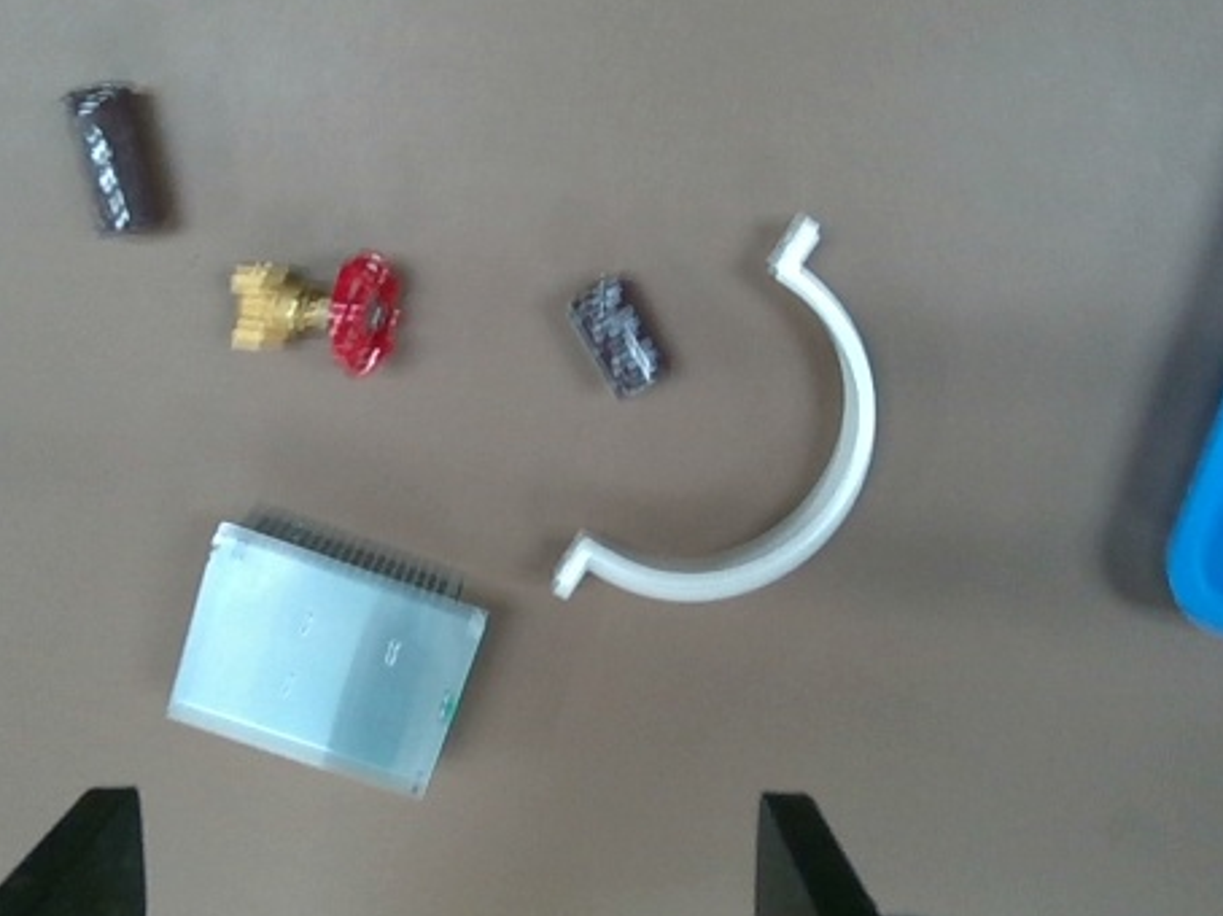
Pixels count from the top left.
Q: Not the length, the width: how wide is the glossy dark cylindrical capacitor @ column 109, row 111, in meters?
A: 0.031 meters
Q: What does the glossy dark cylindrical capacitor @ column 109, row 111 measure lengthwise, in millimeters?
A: 64 millimeters
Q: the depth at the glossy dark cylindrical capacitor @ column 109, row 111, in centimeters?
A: 44.7 centimeters
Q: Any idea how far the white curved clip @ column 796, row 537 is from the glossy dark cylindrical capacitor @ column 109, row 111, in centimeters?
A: 35.9 centimeters
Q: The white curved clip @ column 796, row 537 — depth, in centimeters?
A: 48.4 centimeters
